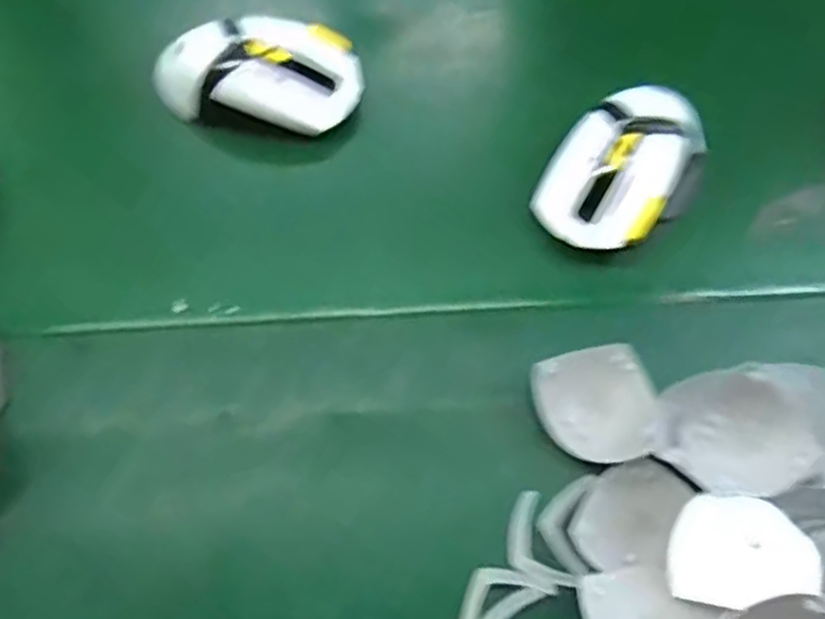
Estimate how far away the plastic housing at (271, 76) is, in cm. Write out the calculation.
Edges: (156, 61), (364, 86)
Real span ≈ 12.5 cm
Span in pixels = √((364 - 156)² + (86 - 61)²) = 209 px
Focal length ≈ 760 px
Depth = focal length × real span / span in pixels = 760 × 12.5 / 209 = 45.5 cm
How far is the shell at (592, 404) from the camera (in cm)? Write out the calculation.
Edges: (533, 403), (656, 403)
Real span ≈ 6.0 cm
Span in pixels = 656 - 533 = 123 px
Depth = focal length × real span / span in pixels = 760 × 6.0 / 123 = 37.1 cm
